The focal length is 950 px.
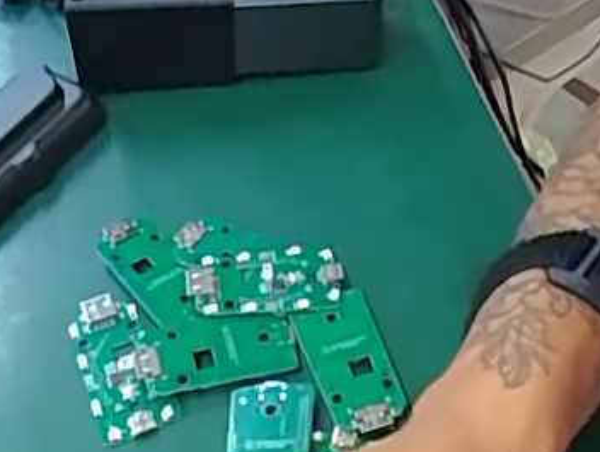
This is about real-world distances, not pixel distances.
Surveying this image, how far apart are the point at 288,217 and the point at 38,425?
139 millimetres

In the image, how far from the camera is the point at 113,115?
1.546 ft

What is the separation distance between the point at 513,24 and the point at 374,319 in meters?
0.544

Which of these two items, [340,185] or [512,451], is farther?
[340,185]

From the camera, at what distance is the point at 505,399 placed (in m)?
0.287

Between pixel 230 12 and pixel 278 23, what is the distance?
0.97 inches

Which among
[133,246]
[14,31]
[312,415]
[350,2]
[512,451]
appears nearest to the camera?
[512,451]

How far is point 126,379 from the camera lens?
1.239ft

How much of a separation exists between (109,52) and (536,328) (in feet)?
0.858

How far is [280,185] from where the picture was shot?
1.460 ft

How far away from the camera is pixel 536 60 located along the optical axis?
34.46 inches

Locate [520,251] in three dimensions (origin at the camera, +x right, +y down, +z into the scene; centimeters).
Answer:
(8.0, 0.9, 34.8)

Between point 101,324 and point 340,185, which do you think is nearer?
point 101,324

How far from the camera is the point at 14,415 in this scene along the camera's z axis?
0.373 m

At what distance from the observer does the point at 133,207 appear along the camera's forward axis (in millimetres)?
430

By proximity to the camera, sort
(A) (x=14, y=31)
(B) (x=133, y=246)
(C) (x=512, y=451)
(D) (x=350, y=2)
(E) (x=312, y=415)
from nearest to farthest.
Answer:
1. (C) (x=512, y=451)
2. (E) (x=312, y=415)
3. (B) (x=133, y=246)
4. (D) (x=350, y=2)
5. (A) (x=14, y=31)

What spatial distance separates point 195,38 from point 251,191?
0.085m

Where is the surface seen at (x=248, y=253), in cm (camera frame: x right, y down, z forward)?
(-2.3, 1.2, 41.0)

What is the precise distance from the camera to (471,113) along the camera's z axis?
0.491 metres

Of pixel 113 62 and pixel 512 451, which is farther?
pixel 113 62

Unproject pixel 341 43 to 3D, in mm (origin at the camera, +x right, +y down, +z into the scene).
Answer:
(21, -93, 478)

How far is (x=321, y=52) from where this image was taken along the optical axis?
0.481 metres

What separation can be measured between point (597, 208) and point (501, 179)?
4.21 inches
